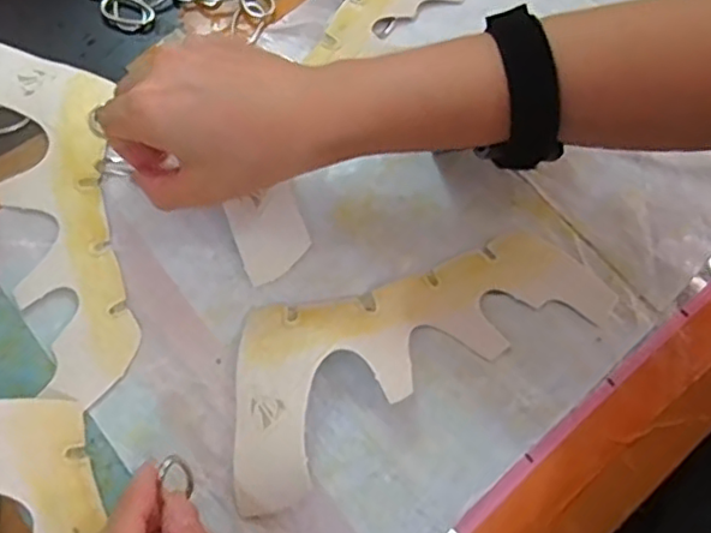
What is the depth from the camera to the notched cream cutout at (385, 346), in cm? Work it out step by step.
Edges: (234, 503), (606, 284)
Actual span across the view ≈ 21.8 cm
Apparent span = sqrt((606 - 234)^2 + (503 - 284)^2) = 432 px
Focal length ≈ 700 px
Distance = focal length * actual span / apparent span = 700 * 21.8 / 432 = 35.3 cm
